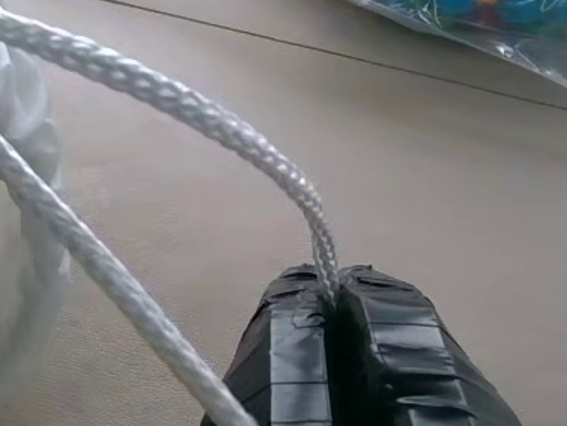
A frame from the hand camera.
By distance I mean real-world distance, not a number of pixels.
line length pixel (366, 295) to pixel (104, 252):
3.5 centimeters.
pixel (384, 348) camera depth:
6.5 centimeters.
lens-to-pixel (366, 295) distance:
7.6 centimeters.
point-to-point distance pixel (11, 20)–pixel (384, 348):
5.2 centimeters.
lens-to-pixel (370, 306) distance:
7.3 centimeters.
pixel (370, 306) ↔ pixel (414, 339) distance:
0.8 centimeters.
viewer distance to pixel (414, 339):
6.7 centimeters.
